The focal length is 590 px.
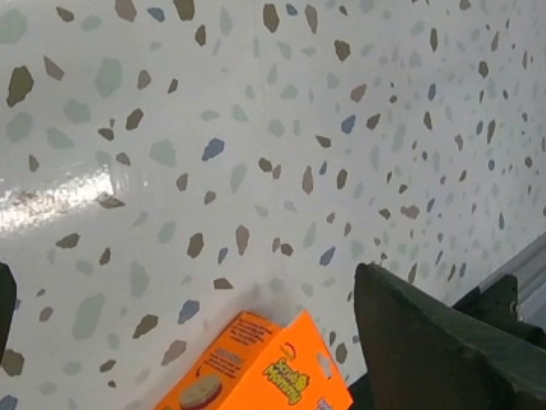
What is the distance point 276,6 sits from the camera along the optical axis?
385mm

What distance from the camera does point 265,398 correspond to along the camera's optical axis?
37.4cm

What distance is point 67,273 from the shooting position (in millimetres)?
306

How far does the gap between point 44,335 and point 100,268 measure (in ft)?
0.15

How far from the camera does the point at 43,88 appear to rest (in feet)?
0.92

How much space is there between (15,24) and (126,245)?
13.2 centimetres

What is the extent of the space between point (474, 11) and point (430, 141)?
0.14m

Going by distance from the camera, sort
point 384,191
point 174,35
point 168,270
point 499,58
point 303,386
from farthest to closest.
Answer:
point 499,58 → point 384,191 → point 303,386 → point 168,270 → point 174,35

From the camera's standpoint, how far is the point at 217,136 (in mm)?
366

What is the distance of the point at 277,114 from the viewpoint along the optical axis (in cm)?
40.1

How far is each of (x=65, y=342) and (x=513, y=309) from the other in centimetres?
55.3

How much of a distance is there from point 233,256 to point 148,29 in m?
0.16

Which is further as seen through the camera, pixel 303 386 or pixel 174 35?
pixel 303 386

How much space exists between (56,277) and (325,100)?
23.2 centimetres

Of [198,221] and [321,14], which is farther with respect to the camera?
[321,14]

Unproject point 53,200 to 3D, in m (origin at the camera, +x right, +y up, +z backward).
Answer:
(-0.113, 0.002, -0.295)

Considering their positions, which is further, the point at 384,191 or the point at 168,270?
the point at 384,191

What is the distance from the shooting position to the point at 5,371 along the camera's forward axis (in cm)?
29.0

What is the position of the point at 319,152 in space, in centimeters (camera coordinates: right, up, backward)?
(3.3, 3.9, -43.9)

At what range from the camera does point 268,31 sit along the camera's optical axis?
38.3 cm

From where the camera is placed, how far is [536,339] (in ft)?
1.92

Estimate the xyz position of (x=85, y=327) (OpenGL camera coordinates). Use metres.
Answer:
(-0.104, -0.067, -0.320)

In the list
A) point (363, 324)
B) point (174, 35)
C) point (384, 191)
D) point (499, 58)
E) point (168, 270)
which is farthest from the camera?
point (499, 58)
